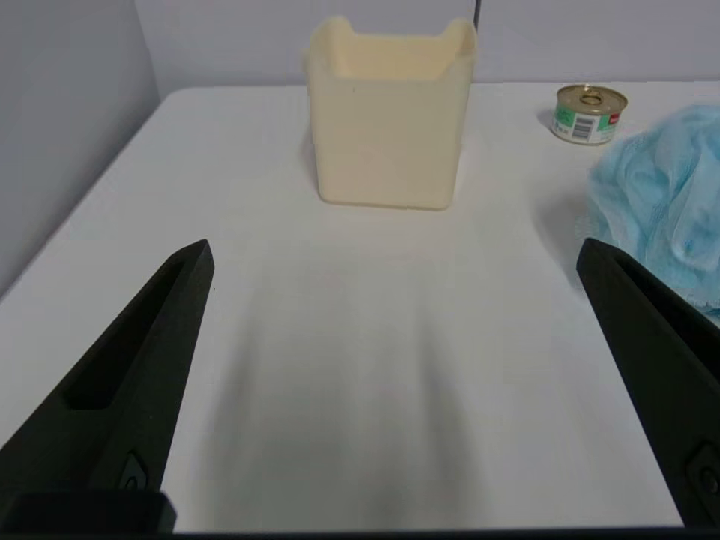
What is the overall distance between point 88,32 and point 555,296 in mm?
481

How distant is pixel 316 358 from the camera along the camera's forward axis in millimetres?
282

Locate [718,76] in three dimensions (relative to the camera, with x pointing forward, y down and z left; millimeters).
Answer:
(595, -241, -448)

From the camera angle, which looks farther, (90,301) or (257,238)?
(257,238)

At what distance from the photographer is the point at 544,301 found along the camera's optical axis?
1.021 ft

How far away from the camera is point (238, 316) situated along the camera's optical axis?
1.013ft

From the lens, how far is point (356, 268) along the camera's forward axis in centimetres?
34.1

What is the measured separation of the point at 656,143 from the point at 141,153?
0.442 meters

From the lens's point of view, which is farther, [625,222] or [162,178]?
[162,178]

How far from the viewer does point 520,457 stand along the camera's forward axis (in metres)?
0.232

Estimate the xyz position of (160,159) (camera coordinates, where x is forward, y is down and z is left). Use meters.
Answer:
(0.473, -0.108, 0.194)

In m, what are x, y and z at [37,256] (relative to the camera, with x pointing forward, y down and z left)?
(0.363, -0.010, 0.242)

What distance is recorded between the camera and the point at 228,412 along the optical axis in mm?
256

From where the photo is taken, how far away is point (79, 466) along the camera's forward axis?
0.064 meters

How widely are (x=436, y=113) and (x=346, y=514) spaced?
0.250 meters

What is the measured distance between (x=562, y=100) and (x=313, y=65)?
274 mm

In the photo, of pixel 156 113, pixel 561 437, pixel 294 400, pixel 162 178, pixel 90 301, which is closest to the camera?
pixel 561 437

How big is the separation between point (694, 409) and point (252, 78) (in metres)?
0.631

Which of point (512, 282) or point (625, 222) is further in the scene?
point (512, 282)

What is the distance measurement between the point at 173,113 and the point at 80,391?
544 millimetres

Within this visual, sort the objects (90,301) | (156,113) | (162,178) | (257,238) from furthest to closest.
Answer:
1. (156,113)
2. (162,178)
3. (257,238)
4. (90,301)

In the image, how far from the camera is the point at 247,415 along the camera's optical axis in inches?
10.02

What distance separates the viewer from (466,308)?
309mm
